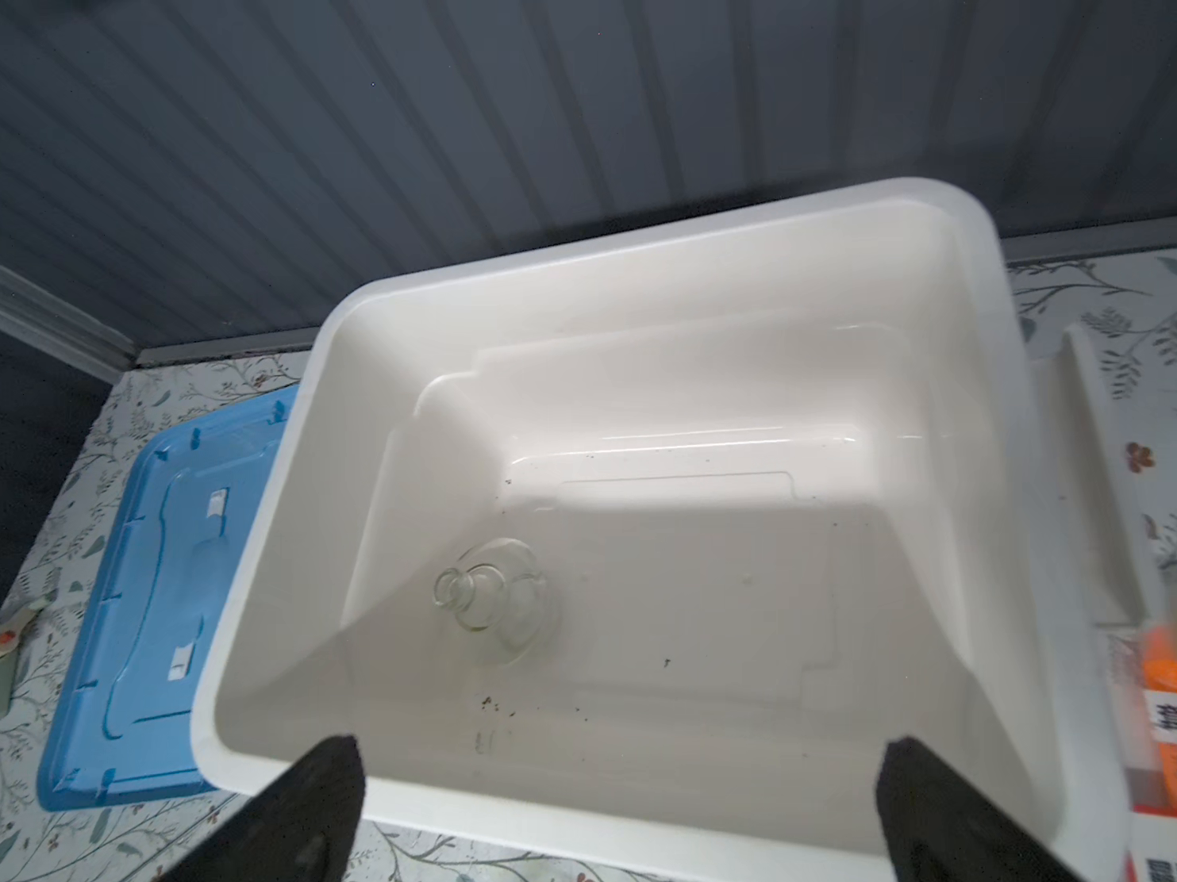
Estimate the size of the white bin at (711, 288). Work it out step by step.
Actual size ≈ 32.9 cm
Opposite edges: (198, 691), (1055, 520)
Size in the image = √((1055 - 198)² + (691 - 520)²) = 874 px
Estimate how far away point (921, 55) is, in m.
0.301
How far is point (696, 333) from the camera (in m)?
0.300
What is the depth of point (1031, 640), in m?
0.154
